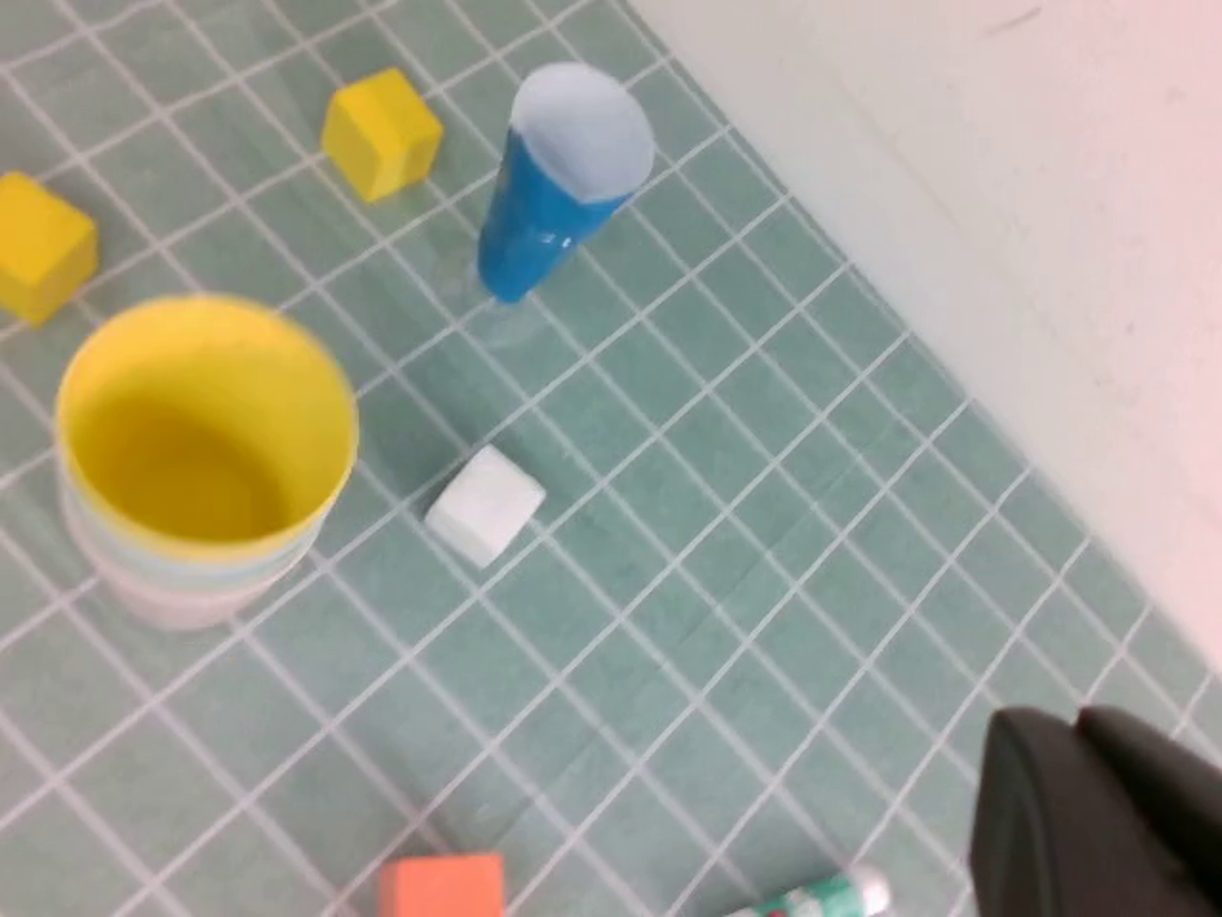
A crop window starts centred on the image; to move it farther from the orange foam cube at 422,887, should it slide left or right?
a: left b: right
b
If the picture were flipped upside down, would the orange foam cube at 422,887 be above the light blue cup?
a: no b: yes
b
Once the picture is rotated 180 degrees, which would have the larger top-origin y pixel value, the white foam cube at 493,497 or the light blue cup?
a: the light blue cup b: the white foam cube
a
